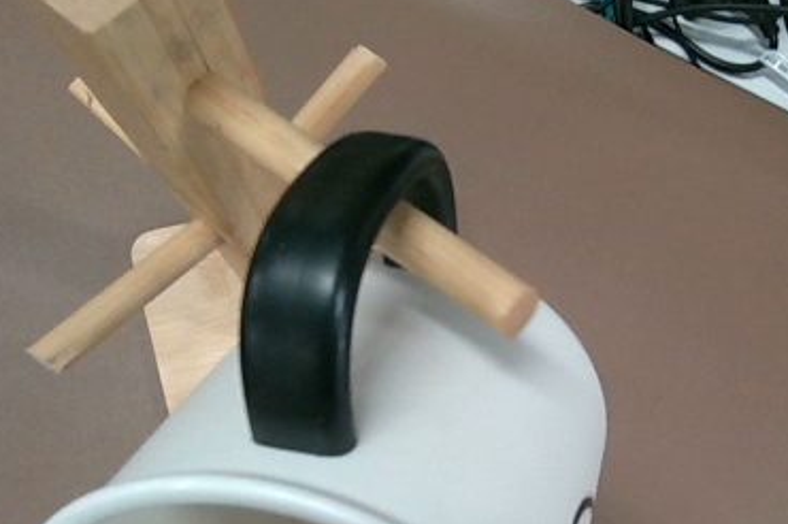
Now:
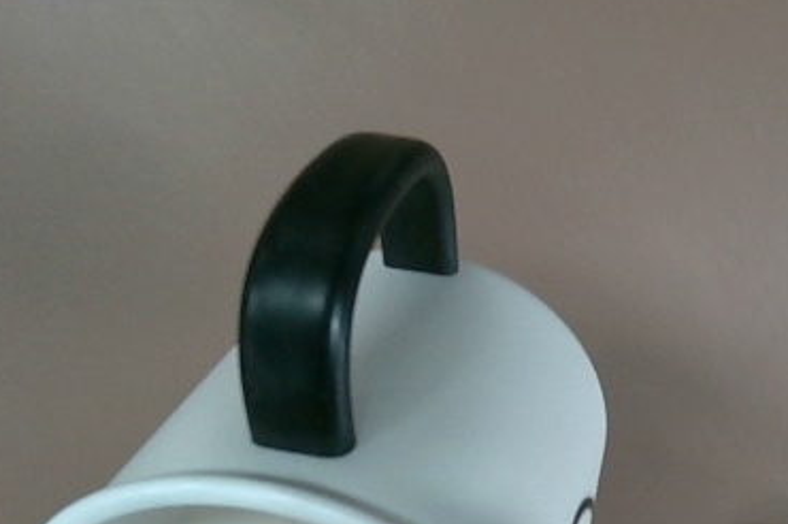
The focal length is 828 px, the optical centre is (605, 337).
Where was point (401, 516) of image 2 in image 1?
moved
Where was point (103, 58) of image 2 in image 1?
out of view
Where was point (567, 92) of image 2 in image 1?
out of view
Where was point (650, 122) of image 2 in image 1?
out of view
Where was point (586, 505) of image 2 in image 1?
moved
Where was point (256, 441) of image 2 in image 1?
moved
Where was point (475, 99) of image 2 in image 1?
out of view
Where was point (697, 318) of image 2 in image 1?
out of view
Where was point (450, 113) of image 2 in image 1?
out of view
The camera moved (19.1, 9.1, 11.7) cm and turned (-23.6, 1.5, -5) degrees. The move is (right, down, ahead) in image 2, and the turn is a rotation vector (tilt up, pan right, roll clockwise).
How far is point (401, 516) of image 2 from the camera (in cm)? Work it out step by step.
Same point in image 1: it moved, so can't triangulate
Estimated depth ~ 12.5 cm
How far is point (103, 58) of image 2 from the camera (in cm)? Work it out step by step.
Same point in image 1: out of view, so can't triangulate
Estimated depth ~ 36.0 cm
